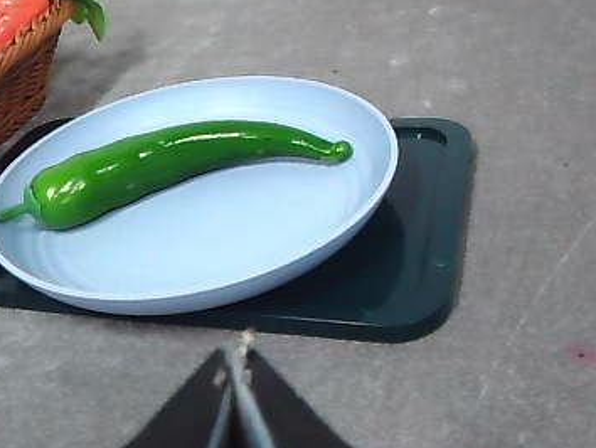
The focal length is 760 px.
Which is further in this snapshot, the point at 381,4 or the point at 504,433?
the point at 381,4

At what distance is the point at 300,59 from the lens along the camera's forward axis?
1.675 feet

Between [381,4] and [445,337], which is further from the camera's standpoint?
[381,4]

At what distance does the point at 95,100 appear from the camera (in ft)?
1.646

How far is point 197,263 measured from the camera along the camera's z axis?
1.098ft

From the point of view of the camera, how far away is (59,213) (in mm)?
352

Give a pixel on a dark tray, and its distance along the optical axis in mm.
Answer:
(423, 266), 316 mm

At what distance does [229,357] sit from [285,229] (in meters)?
0.225

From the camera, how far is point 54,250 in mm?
352

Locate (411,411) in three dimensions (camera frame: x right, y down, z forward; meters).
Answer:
(0.038, 0.064, 0.263)

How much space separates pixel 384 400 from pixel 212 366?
0.162m

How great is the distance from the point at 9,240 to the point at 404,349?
0.186 metres

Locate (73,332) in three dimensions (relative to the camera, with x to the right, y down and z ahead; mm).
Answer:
(-95, 46, 316)

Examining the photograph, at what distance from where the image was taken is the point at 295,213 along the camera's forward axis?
35.7 cm

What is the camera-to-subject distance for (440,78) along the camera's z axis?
459 millimetres

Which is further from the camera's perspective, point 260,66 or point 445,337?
point 260,66

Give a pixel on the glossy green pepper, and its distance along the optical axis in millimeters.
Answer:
(167,164), 375 millimeters

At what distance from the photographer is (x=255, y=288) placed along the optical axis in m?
0.294

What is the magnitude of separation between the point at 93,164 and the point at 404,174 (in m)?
0.152

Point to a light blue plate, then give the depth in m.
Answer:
(221,250), 0.341 m
